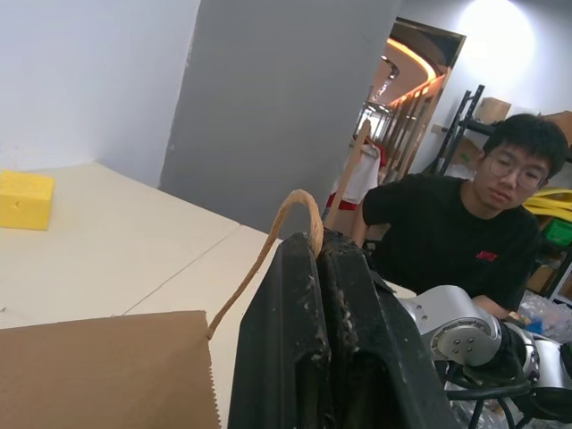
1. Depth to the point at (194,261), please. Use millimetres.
553 mm
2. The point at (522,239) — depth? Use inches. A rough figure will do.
34 in
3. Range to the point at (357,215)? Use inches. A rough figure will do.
40 in
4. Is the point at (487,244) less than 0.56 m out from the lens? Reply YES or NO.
NO
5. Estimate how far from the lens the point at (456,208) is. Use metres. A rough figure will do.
0.89 m
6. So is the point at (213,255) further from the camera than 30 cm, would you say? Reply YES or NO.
YES
